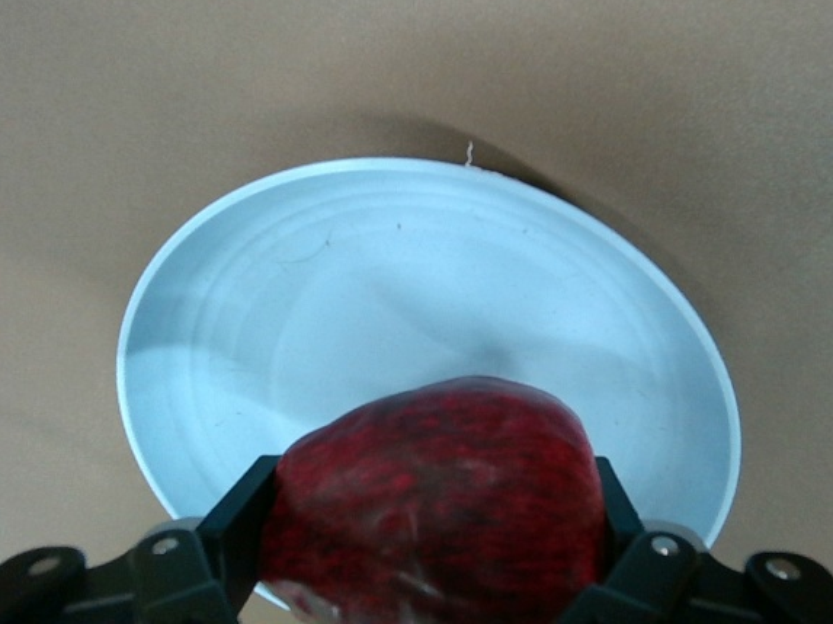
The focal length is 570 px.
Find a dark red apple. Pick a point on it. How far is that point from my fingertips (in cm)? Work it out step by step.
Where the fingertips would meet: at (433, 494), depth ≈ 16.4 cm
Dark red apple: at (445, 504), depth ≈ 11.7 cm
Ahead = object depth − fingertip depth = 11.7 − 16.4 = -4.7 cm
Right of the fingertips ≈ 0.6 cm
Down from the fingertips ≈ -1.6 cm
Distance = √(ahead² + right² + down²) = √((-4.7)² + 0.6² + (-1.6)²) = 5.0 cm
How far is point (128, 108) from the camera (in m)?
0.17
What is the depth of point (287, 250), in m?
0.17
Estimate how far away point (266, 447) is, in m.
0.21
